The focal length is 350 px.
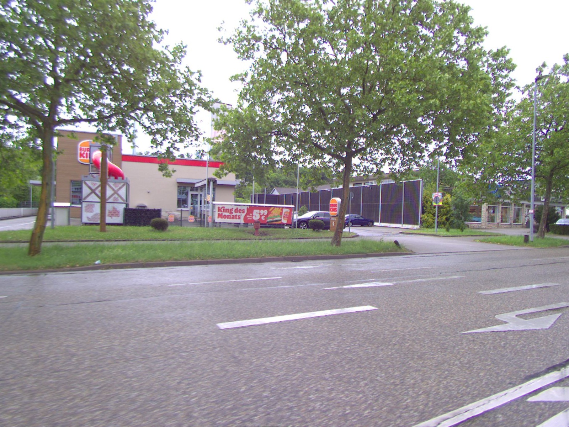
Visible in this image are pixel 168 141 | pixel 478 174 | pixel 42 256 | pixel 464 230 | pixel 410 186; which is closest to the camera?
pixel 42 256

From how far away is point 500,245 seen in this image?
2016cm

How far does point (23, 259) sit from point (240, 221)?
41.8ft

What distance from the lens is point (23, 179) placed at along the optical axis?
13852 millimetres

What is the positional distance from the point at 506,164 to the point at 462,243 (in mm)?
8818

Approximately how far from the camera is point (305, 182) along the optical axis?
1901 cm

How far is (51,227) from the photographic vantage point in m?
15.9

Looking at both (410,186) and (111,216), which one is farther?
(410,186)

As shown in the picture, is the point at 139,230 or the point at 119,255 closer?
the point at 119,255

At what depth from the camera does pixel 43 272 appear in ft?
31.5

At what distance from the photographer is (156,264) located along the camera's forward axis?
35.7 feet

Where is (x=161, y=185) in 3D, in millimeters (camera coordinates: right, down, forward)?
(-10351, -2264, 29096)

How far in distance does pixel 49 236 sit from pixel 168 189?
15.0 m

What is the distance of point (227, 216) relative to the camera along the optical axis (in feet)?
69.8

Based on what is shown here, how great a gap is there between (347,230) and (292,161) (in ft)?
23.6

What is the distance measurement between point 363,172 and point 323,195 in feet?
115

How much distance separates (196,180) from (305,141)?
13681 mm

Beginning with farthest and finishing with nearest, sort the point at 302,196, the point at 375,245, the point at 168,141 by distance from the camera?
the point at 302,196 → the point at 375,245 → the point at 168,141

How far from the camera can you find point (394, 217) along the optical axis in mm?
39689

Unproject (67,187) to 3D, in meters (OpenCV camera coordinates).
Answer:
(-16.89, -1.94, 26.55)

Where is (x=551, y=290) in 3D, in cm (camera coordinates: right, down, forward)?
(576, 159, 779)

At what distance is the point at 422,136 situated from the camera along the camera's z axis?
49.3ft

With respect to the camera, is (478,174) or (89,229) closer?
(89,229)
